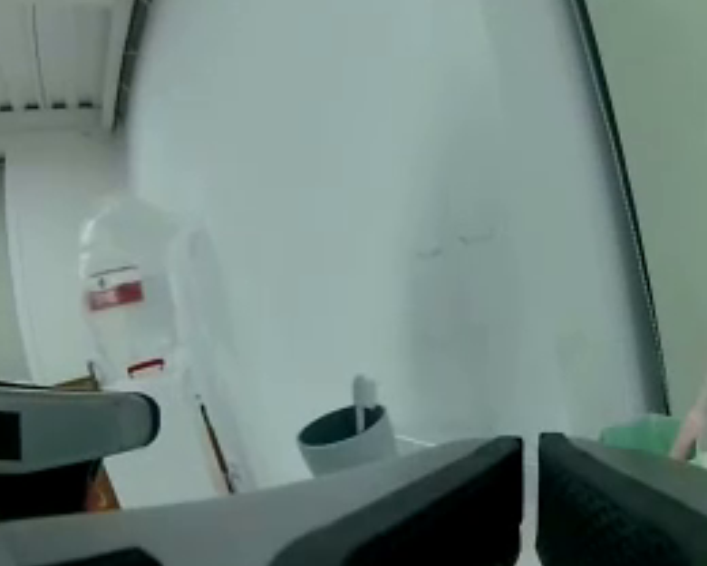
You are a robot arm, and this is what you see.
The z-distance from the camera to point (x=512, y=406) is 347 millimetres.
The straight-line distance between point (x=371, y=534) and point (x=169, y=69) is 1711 millimetres.
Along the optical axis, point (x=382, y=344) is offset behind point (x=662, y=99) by 229 millimetres.
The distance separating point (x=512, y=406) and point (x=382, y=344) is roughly 201 millimetres.
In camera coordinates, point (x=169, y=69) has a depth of 1428 millimetres.
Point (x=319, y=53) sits 537 millimetres from the camera.
